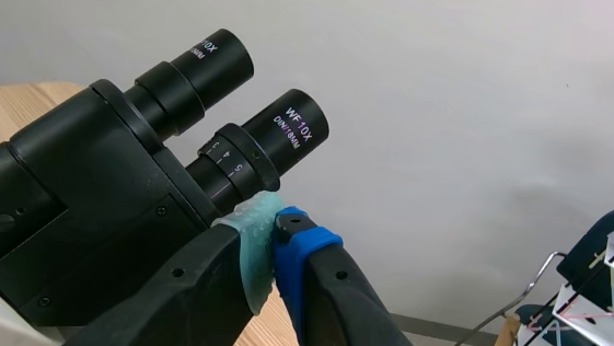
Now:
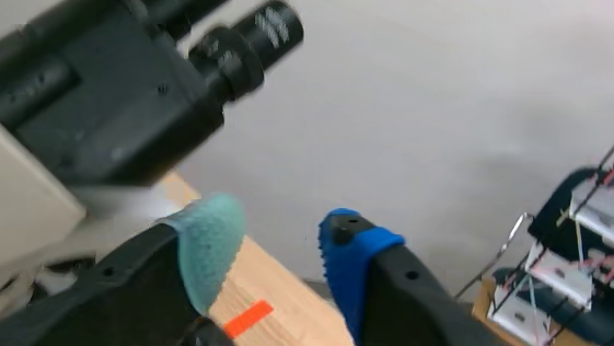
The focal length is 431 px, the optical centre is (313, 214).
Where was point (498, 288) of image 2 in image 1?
[522, 327]
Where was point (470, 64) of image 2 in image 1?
[506, 94]
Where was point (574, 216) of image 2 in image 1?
[609, 262]
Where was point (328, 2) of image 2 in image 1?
[363, 26]
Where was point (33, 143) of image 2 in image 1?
[12, 283]
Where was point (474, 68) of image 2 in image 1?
[511, 99]
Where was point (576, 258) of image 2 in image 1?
[609, 305]
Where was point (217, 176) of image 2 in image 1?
hidden
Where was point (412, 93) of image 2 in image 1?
[443, 121]
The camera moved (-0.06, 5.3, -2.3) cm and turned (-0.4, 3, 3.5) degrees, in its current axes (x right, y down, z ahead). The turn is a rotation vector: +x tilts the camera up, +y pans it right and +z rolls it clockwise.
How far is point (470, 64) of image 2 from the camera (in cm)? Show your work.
Match in image 1: (506, 94)
Lens distortion: small
With the camera's turn undone = (506, 94) rotated by (0.4, -3, -3.5) degrees = (472, 83)
Parallax in y = 83 − 64 = 19 px
Pixels from centre = 83 − 214 = -131 px
Depth = (focal length × move down − pixels from centre × move ahead) / parallax = (431 × 5.3 − (-131) × (-2.3)) / 19 = (2284.3 − 301.3) / 19 = 1983 / 19 = 104.4 cm
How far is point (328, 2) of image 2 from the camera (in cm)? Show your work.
Match in image 1: (363, 26)
Lens distortion: small
With the camera's turn undone = (363, 26) rotated by (0.4, -3, -3.5) degrees = (329, 21)
Parallax in y = 21 − 2 = 19 px
Pixels from centre = 21 − 214 = -193 px
Depth = (focal length × move down − pixels from centre × move ahead) / parallax = (431 × 5.3 − (-193) × (-2.3)) / 19 = (2284.3 − 443.9) / 19 = 1840.4 / 19 = 96.9 cm
